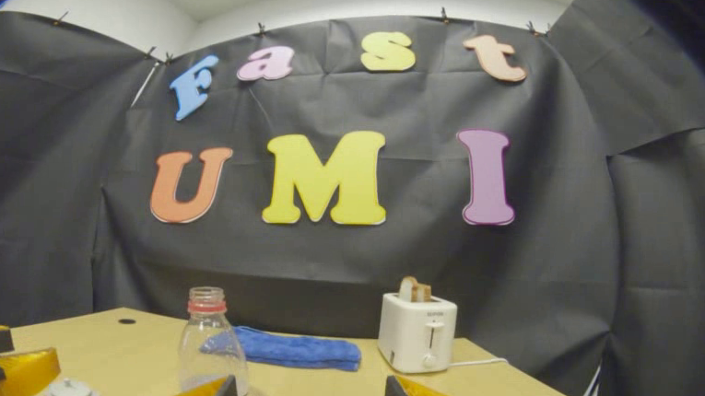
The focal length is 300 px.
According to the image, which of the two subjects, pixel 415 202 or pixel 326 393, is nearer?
pixel 326 393

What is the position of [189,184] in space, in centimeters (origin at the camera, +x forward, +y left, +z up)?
(86.2, 50.2, 7.3)

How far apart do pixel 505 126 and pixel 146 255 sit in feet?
3.703

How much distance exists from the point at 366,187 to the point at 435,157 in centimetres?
20.3

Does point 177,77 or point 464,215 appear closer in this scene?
point 464,215

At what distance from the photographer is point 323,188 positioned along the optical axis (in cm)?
79.8

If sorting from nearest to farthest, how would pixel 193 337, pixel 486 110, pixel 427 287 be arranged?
pixel 193 337, pixel 427 287, pixel 486 110

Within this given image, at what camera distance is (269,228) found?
77.6cm

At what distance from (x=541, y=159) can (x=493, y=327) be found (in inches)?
20.03

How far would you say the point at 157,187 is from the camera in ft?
2.801

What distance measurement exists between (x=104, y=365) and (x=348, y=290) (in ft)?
1.907

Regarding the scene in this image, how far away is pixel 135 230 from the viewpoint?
775 mm

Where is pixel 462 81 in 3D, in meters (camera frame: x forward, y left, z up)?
(0.853, -0.347, 0.434)

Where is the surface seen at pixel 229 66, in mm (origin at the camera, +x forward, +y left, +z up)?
(1050, 444, 632)

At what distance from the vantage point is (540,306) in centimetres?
60.6

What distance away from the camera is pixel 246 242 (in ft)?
2.509

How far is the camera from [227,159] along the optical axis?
874 millimetres

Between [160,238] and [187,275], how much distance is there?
0.167 m

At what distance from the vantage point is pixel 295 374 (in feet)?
1.436

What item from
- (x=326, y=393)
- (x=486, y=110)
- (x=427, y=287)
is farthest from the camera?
(x=486, y=110)

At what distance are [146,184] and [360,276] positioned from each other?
785 mm

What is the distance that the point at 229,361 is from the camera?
6.76 inches

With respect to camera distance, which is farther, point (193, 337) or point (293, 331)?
point (293, 331)
